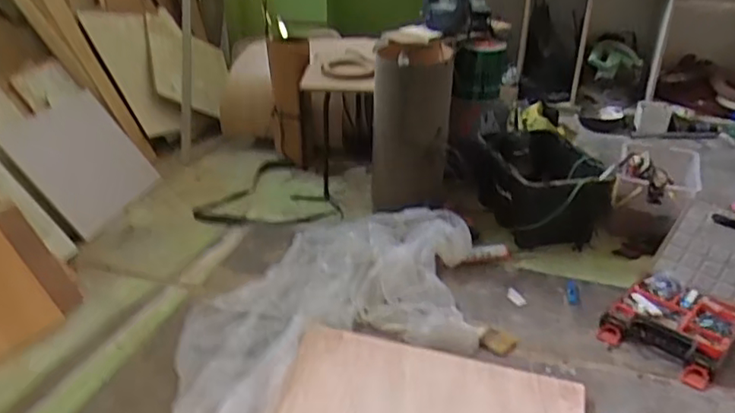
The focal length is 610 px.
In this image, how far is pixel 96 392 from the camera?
1.402 meters

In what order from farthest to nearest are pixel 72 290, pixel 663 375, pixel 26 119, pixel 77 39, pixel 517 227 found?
1. pixel 77 39
2. pixel 26 119
3. pixel 517 227
4. pixel 72 290
5. pixel 663 375

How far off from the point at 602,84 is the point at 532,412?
5.386 feet

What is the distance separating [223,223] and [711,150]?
1845 mm

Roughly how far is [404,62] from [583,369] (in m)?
0.906

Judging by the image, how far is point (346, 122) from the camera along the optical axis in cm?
217.4

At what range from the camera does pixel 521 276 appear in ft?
5.899

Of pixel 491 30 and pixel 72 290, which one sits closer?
pixel 72 290

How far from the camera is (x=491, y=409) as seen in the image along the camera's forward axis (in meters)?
1.372

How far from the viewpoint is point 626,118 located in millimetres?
2567

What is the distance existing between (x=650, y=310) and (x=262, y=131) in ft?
5.726

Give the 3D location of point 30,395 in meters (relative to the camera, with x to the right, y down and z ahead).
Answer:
(-0.799, 0.448, 1.432)

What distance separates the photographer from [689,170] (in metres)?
1.905

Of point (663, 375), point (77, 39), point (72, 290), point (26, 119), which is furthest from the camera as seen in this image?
point (77, 39)

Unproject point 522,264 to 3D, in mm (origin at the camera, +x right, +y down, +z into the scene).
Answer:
(459, 171, 1843)

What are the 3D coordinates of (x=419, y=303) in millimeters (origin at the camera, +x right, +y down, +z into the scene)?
(138, 259, 1660)

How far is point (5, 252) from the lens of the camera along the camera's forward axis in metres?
1.570

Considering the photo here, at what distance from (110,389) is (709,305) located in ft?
4.931

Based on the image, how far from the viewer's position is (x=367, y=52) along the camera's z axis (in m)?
2.184

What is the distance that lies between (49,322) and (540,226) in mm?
1396

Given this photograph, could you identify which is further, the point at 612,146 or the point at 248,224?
the point at 612,146

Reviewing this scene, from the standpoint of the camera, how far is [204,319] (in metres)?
1.649
